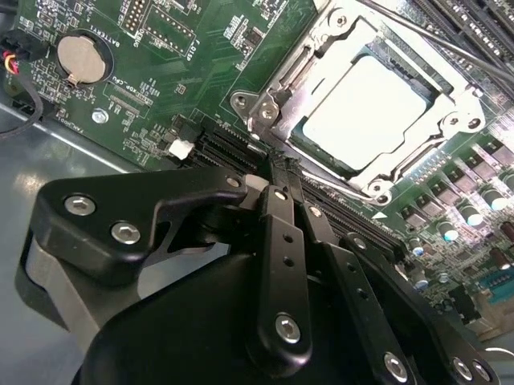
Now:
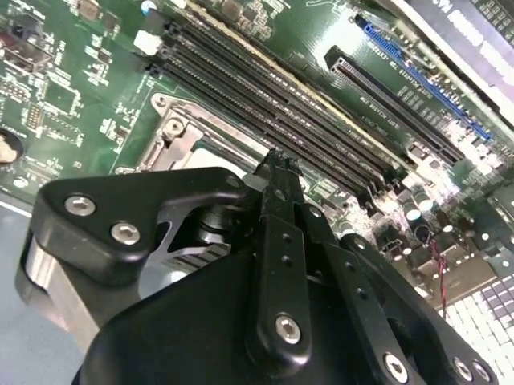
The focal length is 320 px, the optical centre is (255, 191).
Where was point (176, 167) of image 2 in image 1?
[323, 87]
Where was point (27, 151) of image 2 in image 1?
[117, 69]
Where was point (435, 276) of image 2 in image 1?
out of view
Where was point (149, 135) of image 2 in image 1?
[291, 41]
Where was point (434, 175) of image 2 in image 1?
out of view
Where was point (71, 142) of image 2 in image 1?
[180, 53]
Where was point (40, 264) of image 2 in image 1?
on the gripper
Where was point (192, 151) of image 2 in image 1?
[353, 62]
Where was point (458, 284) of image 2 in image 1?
out of view
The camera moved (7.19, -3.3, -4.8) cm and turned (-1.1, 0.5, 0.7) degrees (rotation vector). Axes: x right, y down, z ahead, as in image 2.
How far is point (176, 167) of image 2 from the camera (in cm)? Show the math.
Same point in image 1: (323, 87)
Lens distortion: small
With the camera's turn undone = (323, 87) rotated by (1.1, -0.5, -0.7) degrees = (319, 80)
Shift in x = 319 − 176 = 143 px
Pixels from centre = 319 − 255 = 64 px
Depth = (focal length × move right − pixels from centre × move ahead) / shift = (320 × 7.19 − 64 × (-4.8)) / 143 = (2300.8 − (-307.2)) / 143 = 2608 / 143 = 18.2 cm
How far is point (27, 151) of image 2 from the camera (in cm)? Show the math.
Same point in image 1: (117, 69)
Lens distortion: small
With the camera's turn undone = (117, 69) rotated by (1.1, -0.5, -0.7) degrees = (111, 63)
Shift in y = 63 − 151 = -88 px
Pixels from centre = 63 − 191 = -128 px
Depth = (focal length × move down − pixels from centre × move ahead) / shift = (320 × (-3.3) − (-128) × (-4.8)) / (-88) = (-1056 − 614.4) / (-88) = -1670.4 / (-88) = 19.0 cm
